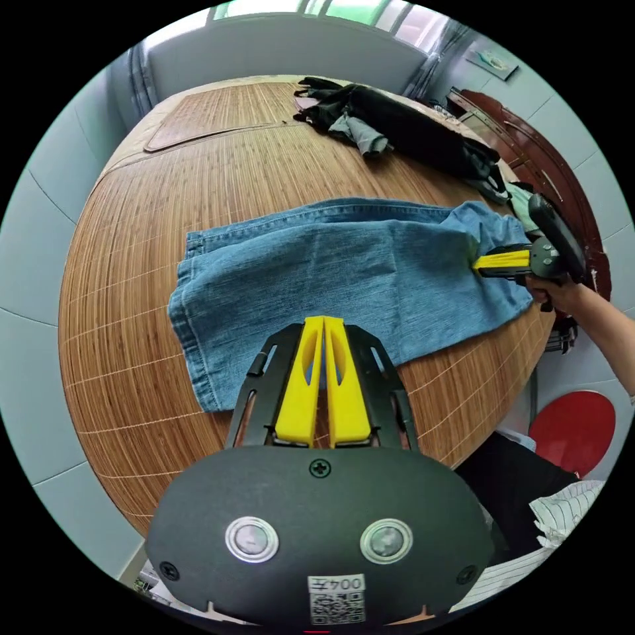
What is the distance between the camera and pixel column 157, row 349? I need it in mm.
Roughly 232 mm.
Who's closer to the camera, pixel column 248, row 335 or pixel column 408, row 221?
Going with pixel column 248, row 335.
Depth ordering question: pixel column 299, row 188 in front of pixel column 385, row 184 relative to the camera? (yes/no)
Yes
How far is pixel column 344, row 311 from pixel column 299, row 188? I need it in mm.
290 mm or so.
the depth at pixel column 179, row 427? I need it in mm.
216 mm.
